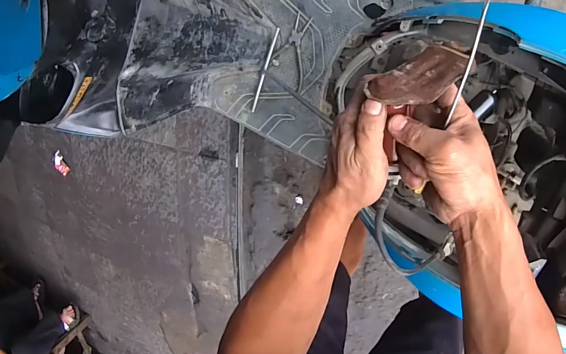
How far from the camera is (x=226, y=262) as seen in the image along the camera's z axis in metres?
1.336

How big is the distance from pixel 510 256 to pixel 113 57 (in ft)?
1.759

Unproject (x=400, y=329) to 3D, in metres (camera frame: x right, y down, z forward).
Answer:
(0.207, 0.298, 0.654)

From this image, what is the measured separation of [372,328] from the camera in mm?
1272

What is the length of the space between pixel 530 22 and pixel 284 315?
42.6 centimetres

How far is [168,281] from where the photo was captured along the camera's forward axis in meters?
1.461

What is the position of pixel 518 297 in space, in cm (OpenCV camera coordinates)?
(19.1, 11.2, 26.5)

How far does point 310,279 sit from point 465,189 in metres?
0.173

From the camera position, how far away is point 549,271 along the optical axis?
14.90 inches

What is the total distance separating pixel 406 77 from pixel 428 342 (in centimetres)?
49.8

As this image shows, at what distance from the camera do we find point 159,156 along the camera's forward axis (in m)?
1.258

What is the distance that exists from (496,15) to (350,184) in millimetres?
278

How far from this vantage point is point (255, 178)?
119.5cm

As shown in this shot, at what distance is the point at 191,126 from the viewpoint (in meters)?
1.169

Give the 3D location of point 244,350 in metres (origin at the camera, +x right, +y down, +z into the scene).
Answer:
(-0.045, 0.180, 0.361)

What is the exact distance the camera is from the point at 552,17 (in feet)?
1.088

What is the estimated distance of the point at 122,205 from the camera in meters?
1.402
